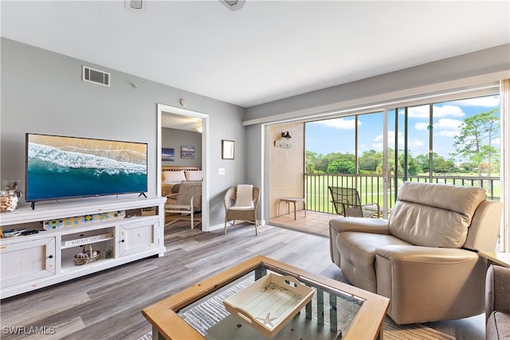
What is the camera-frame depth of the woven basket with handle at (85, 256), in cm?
237.3
